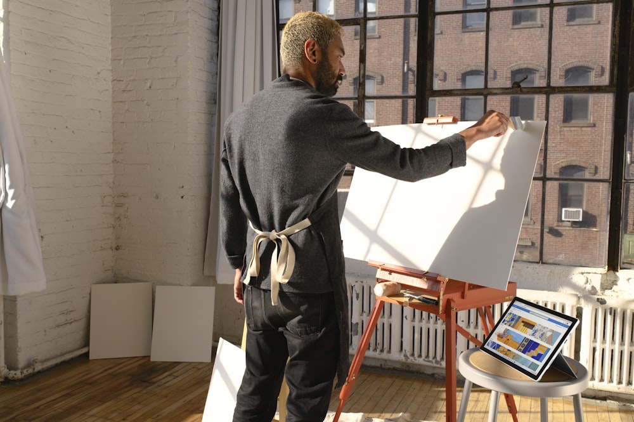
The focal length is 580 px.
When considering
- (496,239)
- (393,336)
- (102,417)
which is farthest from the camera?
(393,336)

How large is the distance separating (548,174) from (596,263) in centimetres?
53

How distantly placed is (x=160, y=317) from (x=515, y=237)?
7.82 feet

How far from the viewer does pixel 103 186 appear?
3.69 metres

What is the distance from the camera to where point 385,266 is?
7.50 feet

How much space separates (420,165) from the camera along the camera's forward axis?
5.38ft

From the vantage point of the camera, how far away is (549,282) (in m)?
3.11

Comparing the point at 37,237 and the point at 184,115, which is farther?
the point at 184,115

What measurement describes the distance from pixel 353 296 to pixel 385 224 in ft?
3.52

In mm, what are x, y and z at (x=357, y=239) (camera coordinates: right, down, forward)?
(170, 119, 2420)

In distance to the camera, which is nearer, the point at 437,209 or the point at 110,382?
the point at 437,209

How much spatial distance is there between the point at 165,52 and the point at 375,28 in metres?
1.28

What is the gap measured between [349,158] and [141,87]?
2.46m

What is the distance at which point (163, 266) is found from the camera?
3666 mm

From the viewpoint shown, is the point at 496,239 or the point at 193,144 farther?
the point at 193,144

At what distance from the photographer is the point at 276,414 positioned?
111 inches

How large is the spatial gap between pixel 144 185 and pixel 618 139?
273cm

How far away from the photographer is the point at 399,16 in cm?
336

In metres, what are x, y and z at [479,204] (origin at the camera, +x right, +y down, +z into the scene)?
(0.58, -0.03, 2.09)

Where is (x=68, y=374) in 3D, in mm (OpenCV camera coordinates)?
(-1393, 918, 3270)

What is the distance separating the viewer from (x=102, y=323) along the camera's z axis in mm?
3605

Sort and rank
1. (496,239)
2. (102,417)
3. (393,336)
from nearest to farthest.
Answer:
1. (496,239)
2. (102,417)
3. (393,336)

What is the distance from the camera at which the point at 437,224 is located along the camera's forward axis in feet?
7.21
